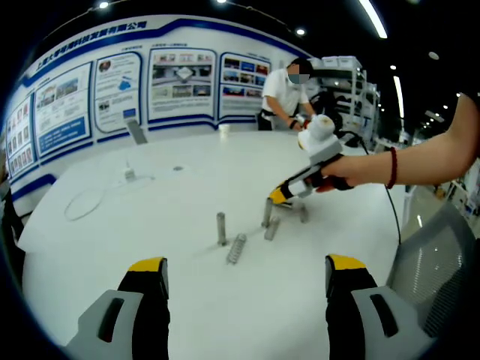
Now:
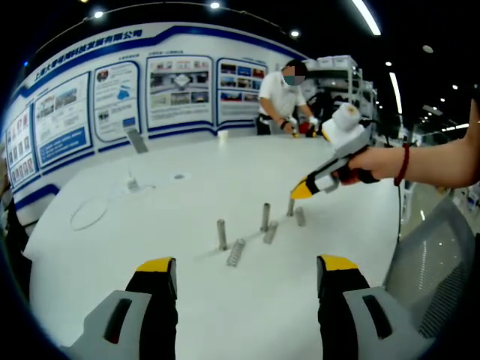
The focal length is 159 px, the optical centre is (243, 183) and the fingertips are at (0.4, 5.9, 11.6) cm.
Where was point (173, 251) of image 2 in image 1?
[170, 247]
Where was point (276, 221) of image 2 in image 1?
[278, 217]
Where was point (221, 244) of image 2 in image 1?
[220, 239]
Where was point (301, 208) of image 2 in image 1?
[304, 205]
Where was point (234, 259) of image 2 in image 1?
[234, 256]
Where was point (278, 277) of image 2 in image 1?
[280, 275]
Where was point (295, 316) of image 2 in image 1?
[296, 313]
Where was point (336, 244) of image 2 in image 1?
[339, 243]
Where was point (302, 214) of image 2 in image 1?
[305, 210]
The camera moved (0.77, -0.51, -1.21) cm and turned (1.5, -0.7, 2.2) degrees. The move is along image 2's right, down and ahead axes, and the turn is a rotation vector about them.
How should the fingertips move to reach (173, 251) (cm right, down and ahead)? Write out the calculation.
Same point in image 1: (170, 247)
Lens distortion: too large to triangulate
Depth ≈ 23.6 cm
Right of the camera ≈ -12.0 cm
Down from the camera ≈ 11.6 cm
Offset = (right, down, depth) − fingertips = (-12.0, 11.6, 23.6) − (0.4, 5.9, 11.6) = (-12.4, 5.7, 12.0) cm
Between the fingers? no
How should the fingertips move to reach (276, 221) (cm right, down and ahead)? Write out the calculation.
Same point in image 1: (278, 217)
Lens distortion: small
Corrected for the turn = (278, 217) rotated by (-1.5, 0.7, -2.2) degrees = (282, 220)
Shift in x = 282 − 276 = 6 px, too small to triangulate
Depth ≈ 30.7 cm
Right of the camera ≈ 6.5 cm
Down from the camera ≈ 7.5 cm
Offset = (right, down, depth) − fingertips = (6.5, 7.5, 30.7) − (0.4, 5.9, 11.6) = (6.1, 1.6, 19.1) cm
Between the fingers? no
